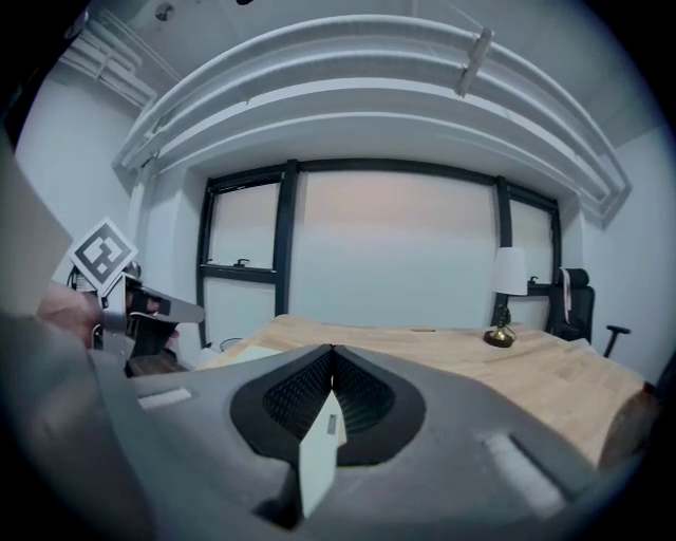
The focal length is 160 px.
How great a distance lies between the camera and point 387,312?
1019mm

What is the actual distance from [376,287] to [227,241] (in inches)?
49.86

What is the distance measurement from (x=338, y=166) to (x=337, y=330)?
105.0 centimetres

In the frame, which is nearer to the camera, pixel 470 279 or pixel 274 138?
pixel 274 138

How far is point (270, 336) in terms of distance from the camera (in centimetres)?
51.8

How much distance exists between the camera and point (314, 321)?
696 mm

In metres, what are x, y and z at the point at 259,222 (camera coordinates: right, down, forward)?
(-0.604, -0.364, 1.151)

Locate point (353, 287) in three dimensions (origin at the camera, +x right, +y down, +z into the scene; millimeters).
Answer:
(110, 126, 1054)

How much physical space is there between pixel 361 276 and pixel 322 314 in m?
0.380

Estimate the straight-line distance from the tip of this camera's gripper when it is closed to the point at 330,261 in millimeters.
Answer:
975

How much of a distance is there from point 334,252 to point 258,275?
587mm

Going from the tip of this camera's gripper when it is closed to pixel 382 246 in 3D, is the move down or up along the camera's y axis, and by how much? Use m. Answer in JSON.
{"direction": "up", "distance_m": 0.199}

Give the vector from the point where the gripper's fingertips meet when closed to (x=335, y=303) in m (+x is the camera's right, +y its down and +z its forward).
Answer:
(-0.003, 0.184, 0.970)

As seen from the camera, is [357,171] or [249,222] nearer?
[357,171]

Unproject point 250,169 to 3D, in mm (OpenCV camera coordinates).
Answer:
(-706, -818, 1098)

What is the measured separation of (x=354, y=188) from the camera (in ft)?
3.400

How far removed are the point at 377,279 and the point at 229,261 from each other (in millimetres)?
1200

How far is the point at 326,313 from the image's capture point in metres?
1.087

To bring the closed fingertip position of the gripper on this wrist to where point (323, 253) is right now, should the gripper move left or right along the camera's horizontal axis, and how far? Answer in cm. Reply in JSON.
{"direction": "left", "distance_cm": 8.2}

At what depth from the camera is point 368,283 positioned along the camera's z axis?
103.7cm

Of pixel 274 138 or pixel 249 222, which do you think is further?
pixel 249 222

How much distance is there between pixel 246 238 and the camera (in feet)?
3.855

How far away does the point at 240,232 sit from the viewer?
118.5 cm

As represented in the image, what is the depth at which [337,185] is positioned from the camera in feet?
3.461

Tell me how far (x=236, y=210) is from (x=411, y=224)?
4.524 feet
